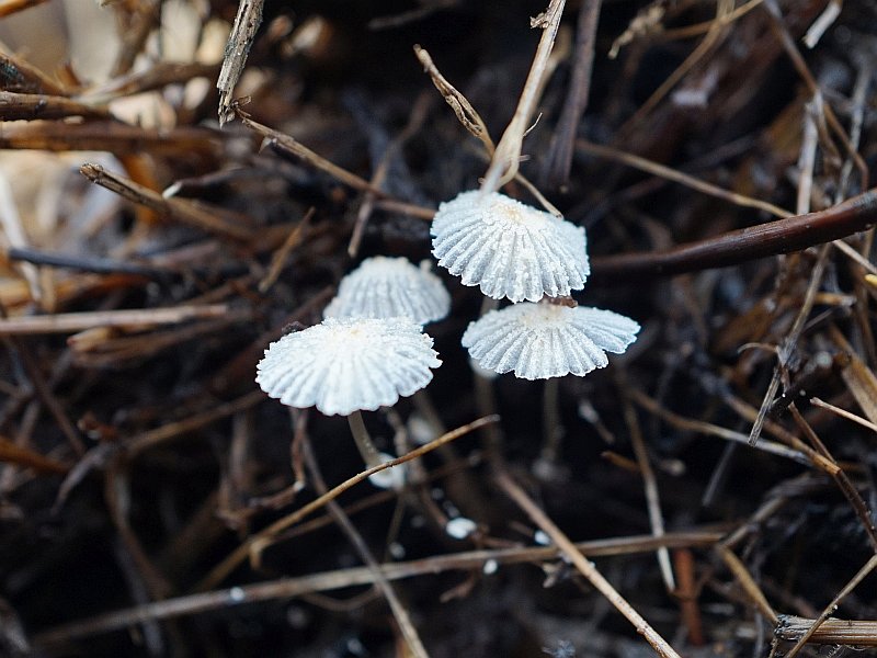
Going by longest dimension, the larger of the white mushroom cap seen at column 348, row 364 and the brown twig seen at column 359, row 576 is the brown twig.
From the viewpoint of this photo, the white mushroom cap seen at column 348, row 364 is 8.3 cm away.
